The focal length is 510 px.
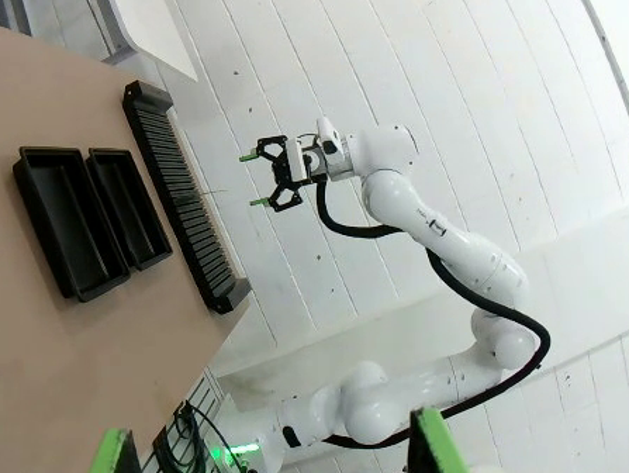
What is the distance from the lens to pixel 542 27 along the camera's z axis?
2.04 m

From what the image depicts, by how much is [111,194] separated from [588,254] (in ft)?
6.69

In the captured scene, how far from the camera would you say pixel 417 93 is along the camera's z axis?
210.1 centimetres

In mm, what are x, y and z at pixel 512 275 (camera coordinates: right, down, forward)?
(382, 70, 926)

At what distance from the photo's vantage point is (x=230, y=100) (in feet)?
7.07

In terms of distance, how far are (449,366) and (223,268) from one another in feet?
1.70

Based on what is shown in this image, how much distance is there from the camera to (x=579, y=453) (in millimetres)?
2216

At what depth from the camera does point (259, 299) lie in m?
2.24

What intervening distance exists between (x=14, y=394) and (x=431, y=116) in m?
2.00

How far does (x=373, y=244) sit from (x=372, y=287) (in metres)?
0.19

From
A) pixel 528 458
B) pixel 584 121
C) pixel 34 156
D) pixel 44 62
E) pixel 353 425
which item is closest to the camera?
pixel 34 156

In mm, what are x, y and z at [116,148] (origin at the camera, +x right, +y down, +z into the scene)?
(-307, -141, 745)

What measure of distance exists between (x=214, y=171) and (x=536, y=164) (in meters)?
1.43

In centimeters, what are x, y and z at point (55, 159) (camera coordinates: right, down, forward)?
(-32.1, -10.0, 57.4)

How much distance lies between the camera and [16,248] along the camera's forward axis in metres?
0.47

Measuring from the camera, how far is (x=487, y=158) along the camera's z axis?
2.11 meters

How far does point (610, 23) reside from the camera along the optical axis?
1.97 metres

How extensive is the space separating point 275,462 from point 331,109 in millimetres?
1505

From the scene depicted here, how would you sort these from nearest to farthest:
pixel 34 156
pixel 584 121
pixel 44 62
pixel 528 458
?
pixel 34 156 → pixel 44 62 → pixel 584 121 → pixel 528 458

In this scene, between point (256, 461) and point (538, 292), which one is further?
point (538, 292)

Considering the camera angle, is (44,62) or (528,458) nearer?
(44,62)

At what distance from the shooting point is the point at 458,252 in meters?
0.91

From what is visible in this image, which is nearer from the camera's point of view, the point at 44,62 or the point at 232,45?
the point at 44,62
